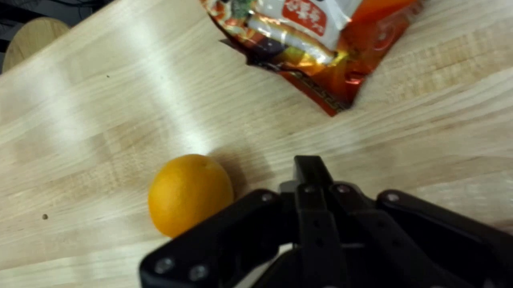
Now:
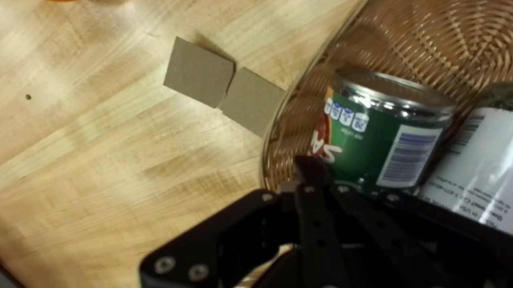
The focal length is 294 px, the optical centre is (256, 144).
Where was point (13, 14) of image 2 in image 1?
[59, 142]
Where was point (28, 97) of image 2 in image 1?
[45, 216]
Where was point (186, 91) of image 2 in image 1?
hidden
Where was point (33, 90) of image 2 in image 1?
[54, 212]
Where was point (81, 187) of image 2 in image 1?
out of view
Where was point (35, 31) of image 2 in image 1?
[75, 162]
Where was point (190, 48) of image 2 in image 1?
hidden
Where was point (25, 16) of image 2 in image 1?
[70, 147]
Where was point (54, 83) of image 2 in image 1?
[78, 213]
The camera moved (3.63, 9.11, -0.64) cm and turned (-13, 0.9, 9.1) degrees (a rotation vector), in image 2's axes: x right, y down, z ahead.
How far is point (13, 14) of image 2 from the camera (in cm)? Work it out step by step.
In image 1: (59, 142)
Lens distortion: small
Corrected for the turn = (59, 142) rotated by (13, -0.9, -9.1) degrees = (46, 107)
Disparity in y = 107 - 14 = 93 px
Pixels from centre = 107 - 144 = -37 px
Depth = (focal length · move down - pixels from centre · move ahead) / disparity = (294 · 9.11 - (-37) · (-0.64)) / 93 = (2678.34 - 23.68) / 93 = 2654.66 / 93 = 28.5 cm
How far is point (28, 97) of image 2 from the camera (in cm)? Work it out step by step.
In image 1: (45, 216)
Lens distortion: small
Corrected for the turn = (45, 216) rotated by (13, -0.9, -9.1) degrees = (55, 180)
Disparity in y = 180 - 97 = 83 px
Pixels from centre = 180 - 144 = 36 px
Depth = (focal length · move down - pixels from centre · move ahead) / disparity = (294 · 9.11 - 36 · (-0.64)) / 83 = (2678.34 - (-23.04)) / 83 = 2701.38 / 83 = 32.5 cm
